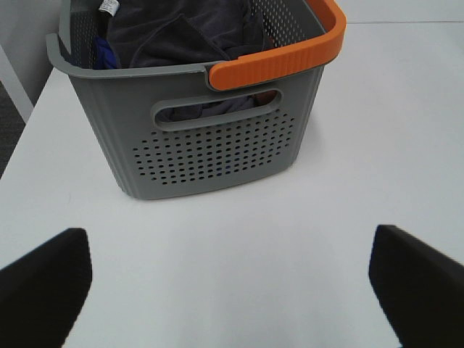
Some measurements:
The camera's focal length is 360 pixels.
* **fingertips to the grey perforated basket at pixel (211,145) along approach axis:** 23.9 cm.
* **camera depth of the dark navy-purple towel at pixel (177,30):** 47.3 cm.
* **the dark navy-purple towel at pixel (177,30) left/right of gripper:** Left.
* **hand lateral shift for the grey perforated basket at pixel (211,145):** Left 1.6 cm.
* **required vertical end effector shift to the dark navy-purple towel at pixel (177,30), wrist frame:** Up 6.2 cm.
